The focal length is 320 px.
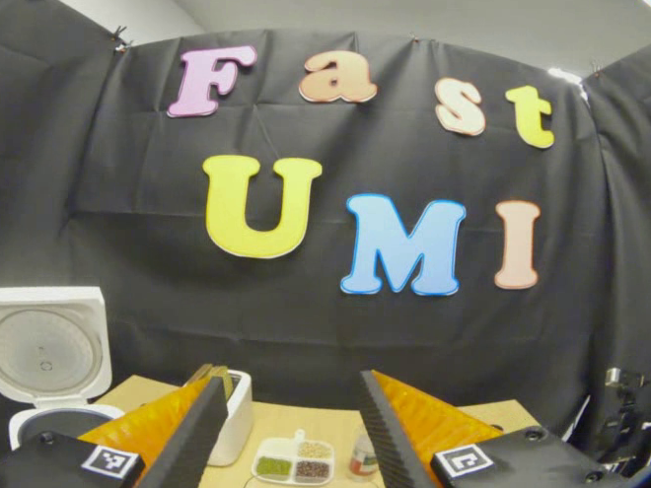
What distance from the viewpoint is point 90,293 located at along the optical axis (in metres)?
0.397

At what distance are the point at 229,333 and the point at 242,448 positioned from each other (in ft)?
1.310

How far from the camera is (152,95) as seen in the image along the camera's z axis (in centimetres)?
85.5

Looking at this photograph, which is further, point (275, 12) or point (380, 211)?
point (275, 12)

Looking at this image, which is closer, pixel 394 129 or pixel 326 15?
pixel 394 129

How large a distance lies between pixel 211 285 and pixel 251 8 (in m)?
2.476

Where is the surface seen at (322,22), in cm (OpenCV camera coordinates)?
(3.9, -207.5, 198.1)

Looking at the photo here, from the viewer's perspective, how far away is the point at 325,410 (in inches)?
30.59

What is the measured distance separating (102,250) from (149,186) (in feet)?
0.961

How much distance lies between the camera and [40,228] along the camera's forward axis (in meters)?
0.687

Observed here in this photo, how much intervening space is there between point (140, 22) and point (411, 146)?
1958mm

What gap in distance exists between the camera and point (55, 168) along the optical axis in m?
0.718

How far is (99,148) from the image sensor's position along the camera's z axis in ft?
2.756

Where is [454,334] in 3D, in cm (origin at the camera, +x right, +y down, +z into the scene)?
(39.3, 30.7, 85.7)

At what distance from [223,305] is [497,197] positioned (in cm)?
90.5

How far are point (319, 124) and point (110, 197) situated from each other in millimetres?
719

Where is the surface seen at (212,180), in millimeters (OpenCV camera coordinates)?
(-326, -210, 855)

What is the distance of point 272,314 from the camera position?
34.04 inches

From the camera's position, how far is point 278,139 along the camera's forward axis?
86.9cm

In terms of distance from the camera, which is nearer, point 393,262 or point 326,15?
point 393,262

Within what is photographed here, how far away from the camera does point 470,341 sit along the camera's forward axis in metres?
0.854
